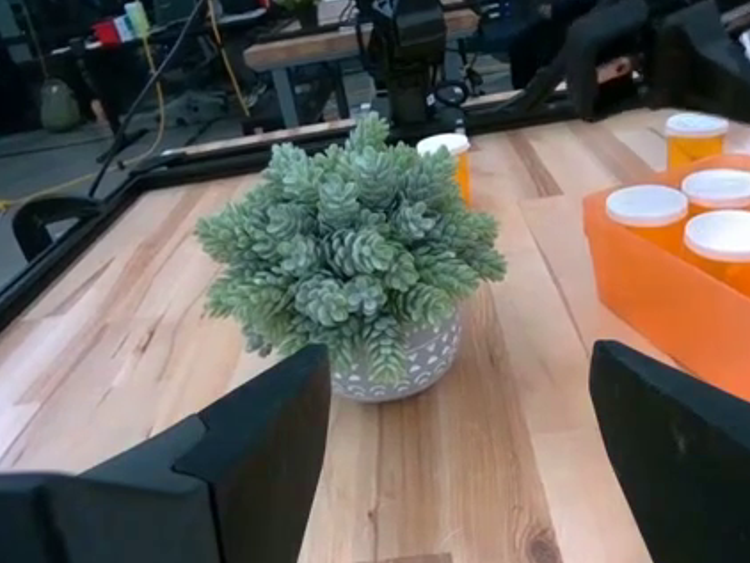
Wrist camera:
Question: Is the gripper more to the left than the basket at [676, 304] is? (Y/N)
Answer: Y

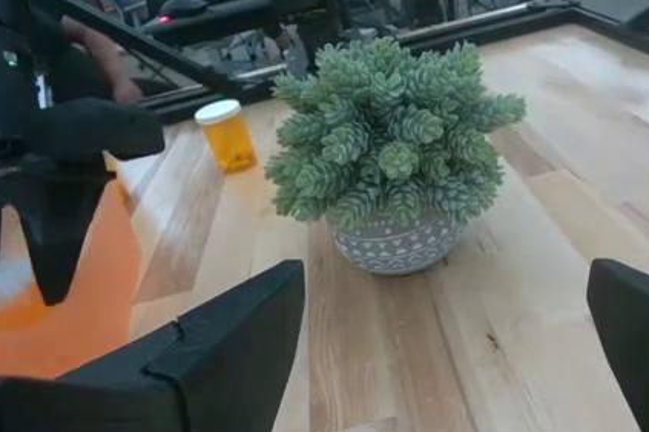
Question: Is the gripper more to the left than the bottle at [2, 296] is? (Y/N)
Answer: N

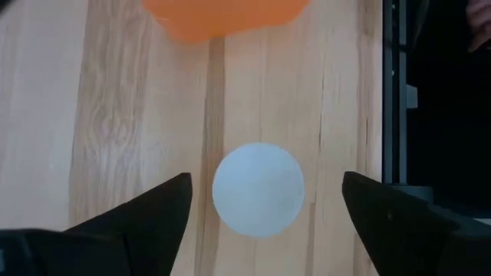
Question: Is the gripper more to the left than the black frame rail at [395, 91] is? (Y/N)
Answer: Y

